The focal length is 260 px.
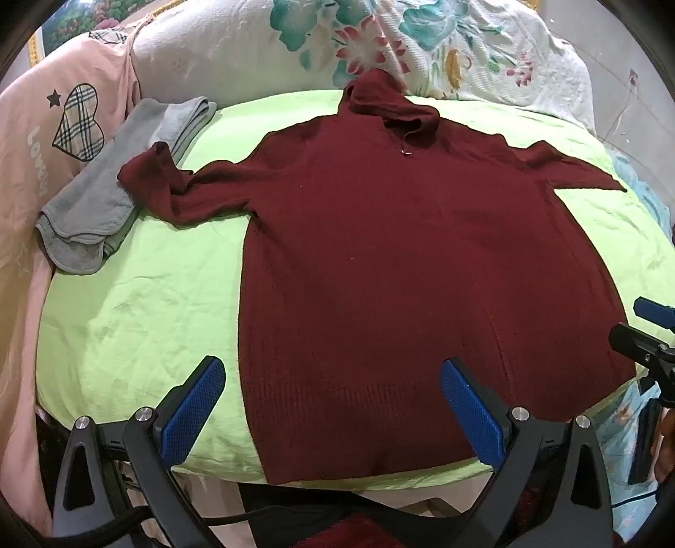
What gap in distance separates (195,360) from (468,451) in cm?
24.6

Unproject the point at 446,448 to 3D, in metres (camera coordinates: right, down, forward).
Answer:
(0.082, 0.117, 0.148)

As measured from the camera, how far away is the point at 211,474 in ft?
0.581

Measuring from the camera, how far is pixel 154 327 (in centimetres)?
23.7

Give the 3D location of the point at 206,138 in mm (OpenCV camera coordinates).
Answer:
(-268, -315, 453)

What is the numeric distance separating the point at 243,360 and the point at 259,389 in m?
0.028

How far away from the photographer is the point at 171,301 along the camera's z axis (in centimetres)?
25.4

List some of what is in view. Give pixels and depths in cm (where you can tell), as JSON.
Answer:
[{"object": "white floral quilt", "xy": [443, 46]}, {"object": "folded grey cloth", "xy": [109, 198]}, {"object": "lime green sheet", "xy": [139, 303], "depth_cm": 25.3}]

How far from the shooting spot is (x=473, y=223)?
0.274m

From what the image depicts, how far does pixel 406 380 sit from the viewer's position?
0.181 m

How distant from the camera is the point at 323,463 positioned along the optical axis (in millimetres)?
147

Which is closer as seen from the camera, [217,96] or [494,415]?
[494,415]

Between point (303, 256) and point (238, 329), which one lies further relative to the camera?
point (303, 256)

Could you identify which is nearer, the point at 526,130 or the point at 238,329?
the point at 238,329

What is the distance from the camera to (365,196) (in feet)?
1.009

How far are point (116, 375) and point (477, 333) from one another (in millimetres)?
367

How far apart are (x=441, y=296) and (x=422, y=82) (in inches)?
23.15

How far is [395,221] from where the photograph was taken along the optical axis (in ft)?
0.922
